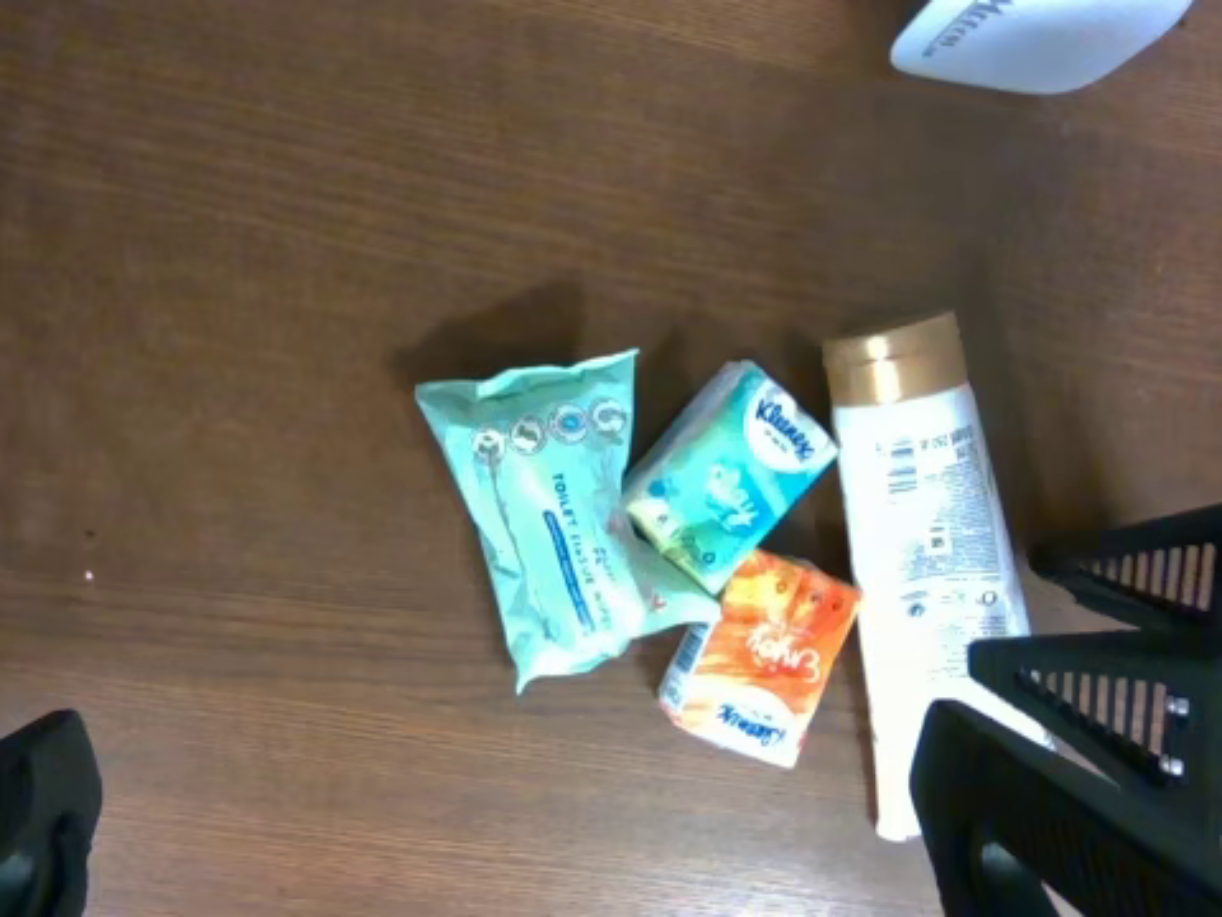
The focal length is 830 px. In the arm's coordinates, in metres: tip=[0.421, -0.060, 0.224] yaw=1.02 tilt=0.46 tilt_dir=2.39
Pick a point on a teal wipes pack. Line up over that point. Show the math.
Teal wipes pack: pixel (535, 429)
Where the gripper would land: (447, 540)
Offset right in the picture ≈ 0.030 m
Offset up in the picture ≈ 0.043 m
Picture right, in the arm's axes = (cos(yaw), sin(yaw)) = (cos(1.02), sin(1.02)) = (0.523, 0.852)
Picture up, in the arm's axes = (-sin(yaw), cos(yaw)) = (-0.852, 0.523)
Move = offset right · picture right + offset up · picture up = 0.030 · (0.523, 0.852) + 0.043 · (-0.852, 0.523) = (-0.021, 0.048) m
Target = tip + move = (0.421, -0.060) + (-0.021, 0.048) = (0.400, -0.012) m
Length of the move = √((-0.021)² + 0.048²) = 0.052 m
Lined up already (within 0.02 m)? 0.052 ≥ 0.02, so no
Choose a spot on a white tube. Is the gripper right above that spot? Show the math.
White tube: pixel (935, 571)
Where the gripper would land: (447, 540)
Offset right in the picture ≈ 0.187 m
Offset up in the picture ≈ -0.008 m
Picture right, in the arm's axes = (cos(yaw), sin(yaw)) = (cos(1.02), sin(1.02)) = (0.523, 0.852)
Picture up, in the arm's axes = (-sin(yaw), cos(yaw)) = (-0.852, 0.523)
Move = offset right · picture right + offset up · picture up = 0.187 · (0.523, 0.852) + (-0.008) · (-0.852, 0.523) = (0.105, 0.155) m
Target = tip + move = (0.421, -0.060) + (0.105, 0.155) = (0.526, 0.095) m
Length of the move = √(0.105² + 0.155²) = 0.187 m
Lined up (within 0.02 m)? 0.187 ≥ 0.02, so no
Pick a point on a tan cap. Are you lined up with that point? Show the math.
Tan cap: pixel (897, 365)
Where the gripper would land: (447, 540)
Offset right in the picture ≈ 0.168 m
Offset up in the picture ≈ 0.070 m
Picture right, in the arm's axes = (cos(yaw), sin(yaw)) = (cos(1.02), sin(1.02)) = (0.523, 0.852)
Picture up, in the arm's axes = (-sin(yaw), cos(yaw)) = (-0.852, 0.523)
Move = offset right · picture right + offset up · picture up = 0.168 · (0.523, 0.852) + 0.070 · (-0.852, 0.523) = (0.028, 0.180) m
Target = tip + move = (0.421, -0.060) + (0.028, 0.180) = (0.449, 0.120) m
Length of the move = √(0.028² + 0.180²) = 0.182 m
Lined up (within 0.02 m)? 0.182 ≥ 0.02, so no
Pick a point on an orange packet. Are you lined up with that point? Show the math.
Orange packet: pixel (744, 686)
Where the gripper would land: (447, 540)
Offset right in the picture ≈ 0.113 m
Offset up in the picture ≈ -0.053 m
Picture right, in the arm's axes = (cos(yaw), sin(yaw)) = (cos(1.02), sin(1.02)) = (0.523, 0.852)
Picture up, in the arm's axes = (-sin(yaw), cos(yaw)) = (-0.852, 0.523)
Move = offset right · picture right + offset up · picture up = 0.113 · (0.523, 0.852) + (-0.053) · (-0.852, 0.523) = (0.104, 0.069) m
Target = tip + move = (0.421, -0.060) + (0.104, 0.069) = (0.525, 0.009) m
Length of the move = √(0.104² + 0.069²) = 0.125 m
Lined up (within 0.02 m)? 0.125 ≥ 0.02, so no
